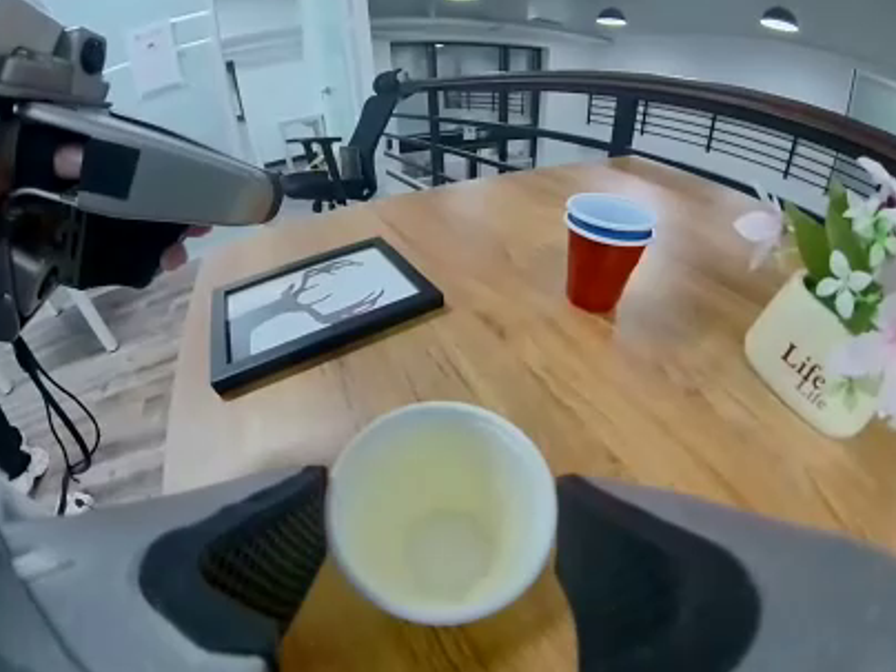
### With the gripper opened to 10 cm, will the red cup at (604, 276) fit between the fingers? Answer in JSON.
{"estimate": true}

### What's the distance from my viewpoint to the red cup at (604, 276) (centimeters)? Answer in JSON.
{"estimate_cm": 26.1}

